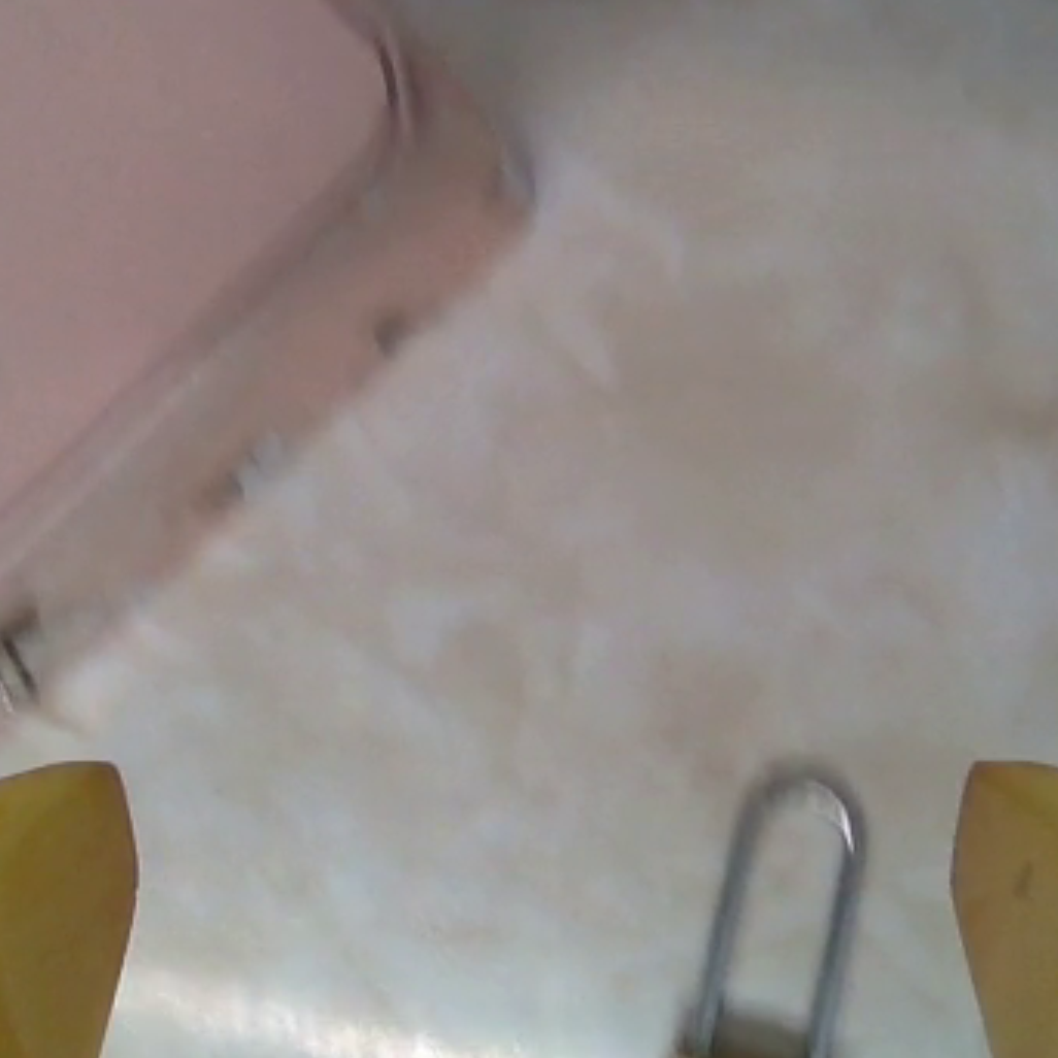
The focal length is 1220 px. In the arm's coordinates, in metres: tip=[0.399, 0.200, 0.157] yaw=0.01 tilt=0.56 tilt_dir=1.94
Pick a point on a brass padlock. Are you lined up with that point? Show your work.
Brass padlock: pixel (731, 1047)
Where the gripper would land: (699, 602)
Gap right in the image ≈ 0.005 m
Gap up in the image ≈ -0.085 m
Image right, in the arm's axes = (cos(yaw), sin(yaw)) = (cos(0.01), sin(0.01)) = (1.000, 0.010)
Image up, in the arm's axes = (-sin(yaw), cos(yaw)) = (-0.010, 1.000)
Move = gap right · image right + gap up · image up = 0.005 · (1.000, 0.010) + (-0.085) · (-0.010, 1.000) = (0.006, -0.085) m
New position = tip + move = (0.399, 0.200) + (0.006, -0.085) = (0.405, 0.115) m
Distance to move = √(0.006² + (-0.085)²) = 0.085 m
Lined up (within 0.02 m)? 0.085 ≥ 0.02, so no
